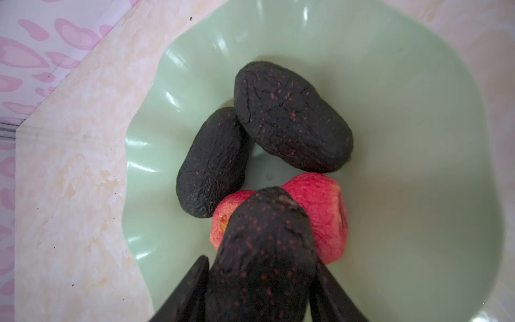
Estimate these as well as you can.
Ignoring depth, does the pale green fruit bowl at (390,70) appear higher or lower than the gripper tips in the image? Higher
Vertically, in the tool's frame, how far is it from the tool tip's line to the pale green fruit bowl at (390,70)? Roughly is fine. Up 8 cm
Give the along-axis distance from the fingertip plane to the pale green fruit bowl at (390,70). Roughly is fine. ~4 cm
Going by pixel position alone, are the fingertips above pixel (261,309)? Yes
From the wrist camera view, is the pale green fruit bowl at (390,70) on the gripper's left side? No
